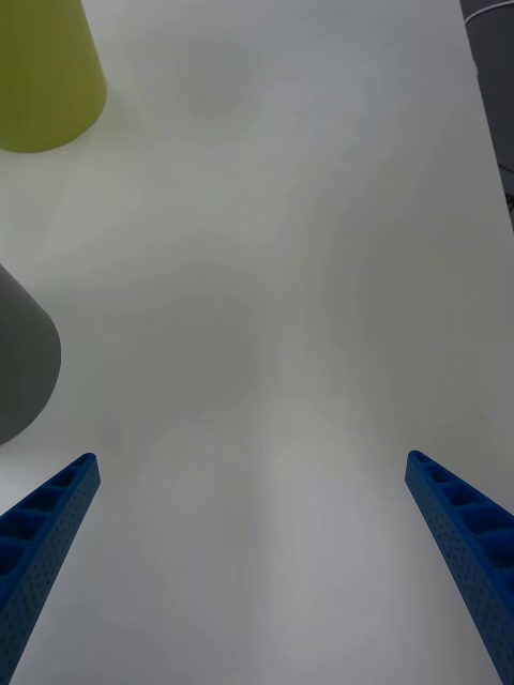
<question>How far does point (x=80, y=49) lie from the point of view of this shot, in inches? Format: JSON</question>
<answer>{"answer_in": 15.8}</answer>
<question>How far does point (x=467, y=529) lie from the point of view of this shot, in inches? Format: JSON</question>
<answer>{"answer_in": 4.5}</answer>
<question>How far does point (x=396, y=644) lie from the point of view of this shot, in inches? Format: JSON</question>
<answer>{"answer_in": 12.0}</answer>
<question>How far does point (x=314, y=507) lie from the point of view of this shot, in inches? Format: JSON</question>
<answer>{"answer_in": 13.4}</answer>
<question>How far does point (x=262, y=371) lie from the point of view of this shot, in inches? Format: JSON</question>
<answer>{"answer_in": 14.8}</answer>
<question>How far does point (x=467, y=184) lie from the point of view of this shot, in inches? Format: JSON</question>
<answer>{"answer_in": 16.9}</answer>
